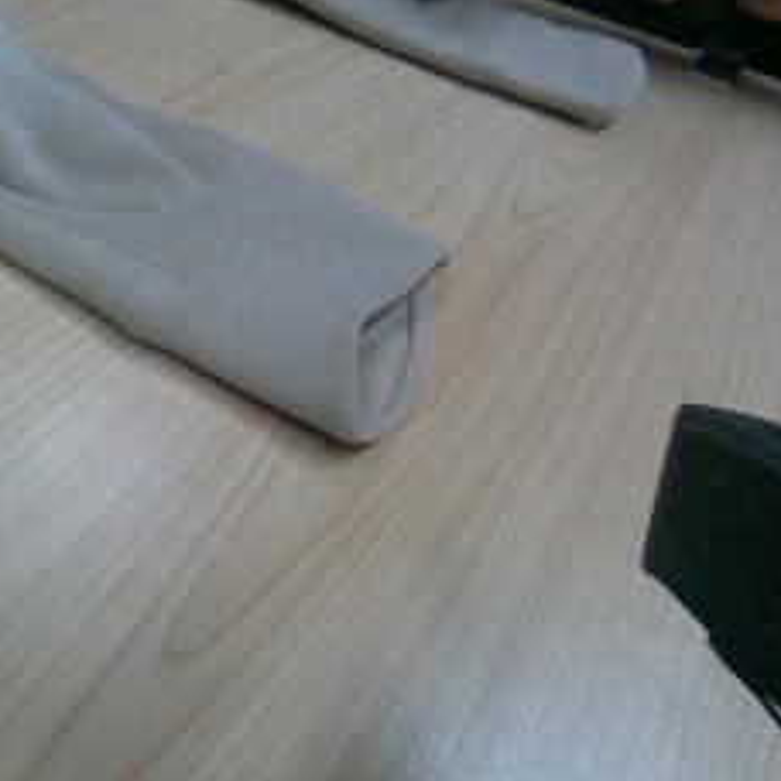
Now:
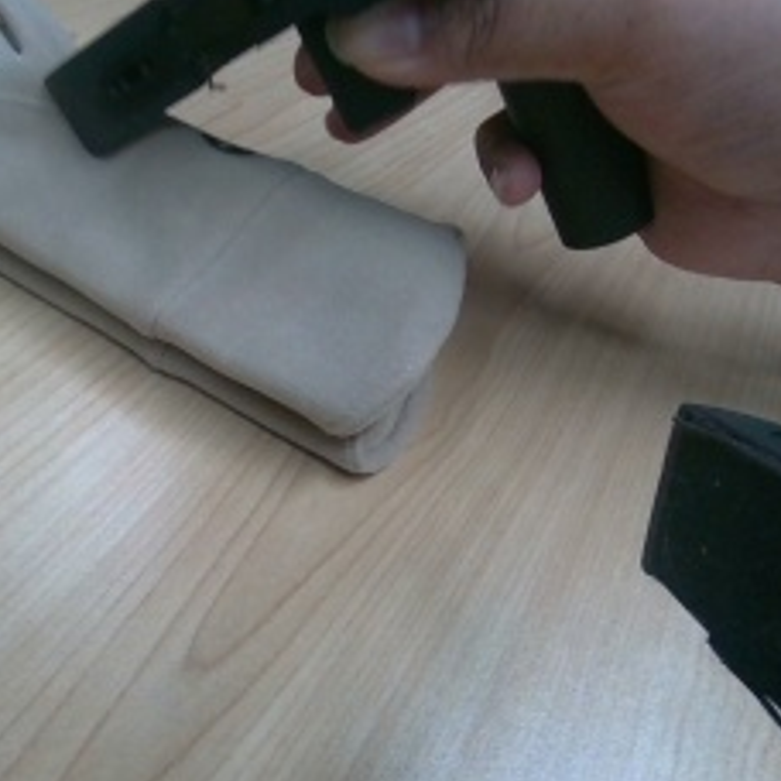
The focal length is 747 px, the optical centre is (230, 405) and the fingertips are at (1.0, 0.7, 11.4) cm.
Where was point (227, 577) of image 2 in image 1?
[207, 562]
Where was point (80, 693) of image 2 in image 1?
[47, 687]
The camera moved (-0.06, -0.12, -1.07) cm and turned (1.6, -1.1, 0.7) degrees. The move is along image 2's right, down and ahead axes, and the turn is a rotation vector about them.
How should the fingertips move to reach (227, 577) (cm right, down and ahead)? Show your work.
Same point in image 1: (207, 562)
Lens distortion: small
Corrected for the turn = (207, 562) rotated by (-1.6, 1.1, -0.7) degrees = (223, 584)
Disparity in y = 584 − 577 = 7 px, too small to triangulate
Depth ≈ 15.0 cm
Right of the camera = (x − centre x) × depth ÷ focal length = (227 − 230) × 15.0 ÷ 747 = -0.1 cm
Down from the camera = (y − centre y) × depth ÷ focal length = (577 − 405) × 15.0 ÷ 747 = 3.5 cm
From the fingertips = (right, down, depth) − fingertips = (-0.1, 3.5, 15.0) − (1.0, 0.7, 11.4) = (-1.1, 2.8, 3.6) cm
Between the fingers? no
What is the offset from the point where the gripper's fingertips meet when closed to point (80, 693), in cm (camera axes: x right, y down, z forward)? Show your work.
Same point in image 1: (47, 687)
Lens distortion: small
Corrected for the turn = (47, 687) rotated by (-1.6, 1.1, -0.7) degrees = (64, 712)
Disparity in y = 712 − 693 = 19 px
Pixels from centre = 712 − 405 = 307 px
Depth = (focal length × move down − pixels from centre × move ahead) ÷ disparity = (747 × (-0.12) − 307 × (-1.07)) ÷ 19 = (-89.64 − (-328.49)) ÷ 19 = 238.85 ÷ 19 = 12.6 cm
Right of the camera = (x − centre x) × depth ÷ focal length = (80 − 230) × 12.6 ÷ 747 = -2.5 cm
Down from the camera = (y − centre y) × depth ÷ focal length = (693 − 405) × 12.6 ÷ 747 = 4.9 cm
From the fingertips = (right, down, depth) − fingertips = (-2.5, 4.9, 12.6) − (1.0, 0.7, 11.4) = (-3.5, 4.2, 1.2) cm
Between the fingers? no
